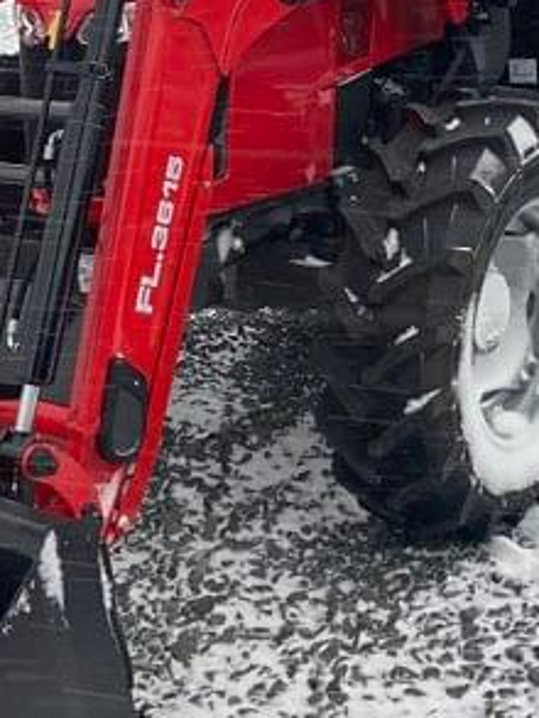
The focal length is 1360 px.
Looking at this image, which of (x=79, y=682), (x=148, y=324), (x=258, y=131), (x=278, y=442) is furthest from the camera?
(x=278, y=442)

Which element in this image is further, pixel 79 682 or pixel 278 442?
pixel 278 442

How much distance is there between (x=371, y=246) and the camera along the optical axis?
320cm

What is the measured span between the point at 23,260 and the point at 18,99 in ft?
2.03

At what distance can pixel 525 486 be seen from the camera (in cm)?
355

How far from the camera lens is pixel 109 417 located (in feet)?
8.90

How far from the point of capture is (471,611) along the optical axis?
321 centimetres

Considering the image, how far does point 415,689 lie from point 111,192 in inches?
48.2

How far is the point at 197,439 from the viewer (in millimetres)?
4217

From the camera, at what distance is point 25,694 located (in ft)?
7.42

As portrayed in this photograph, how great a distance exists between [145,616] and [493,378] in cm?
114

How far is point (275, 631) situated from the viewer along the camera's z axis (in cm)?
320

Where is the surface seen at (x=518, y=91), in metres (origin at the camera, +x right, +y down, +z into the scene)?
(0.68, -0.73, 3.64)

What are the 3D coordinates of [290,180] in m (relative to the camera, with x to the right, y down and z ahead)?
(0.05, -0.46, 3.49)

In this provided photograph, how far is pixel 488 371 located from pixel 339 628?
0.89m

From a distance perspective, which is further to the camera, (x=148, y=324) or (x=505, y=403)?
(x=505, y=403)

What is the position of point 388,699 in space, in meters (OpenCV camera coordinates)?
(0.25, 0.70, 2.93)

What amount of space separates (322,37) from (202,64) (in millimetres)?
719

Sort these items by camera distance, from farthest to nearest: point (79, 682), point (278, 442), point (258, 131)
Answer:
point (278, 442) > point (258, 131) > point (79, 682)

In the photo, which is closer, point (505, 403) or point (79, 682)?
point (79, 682)

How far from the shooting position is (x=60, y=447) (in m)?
2.70

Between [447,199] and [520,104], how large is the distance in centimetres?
42

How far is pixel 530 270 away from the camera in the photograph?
12.5 ft
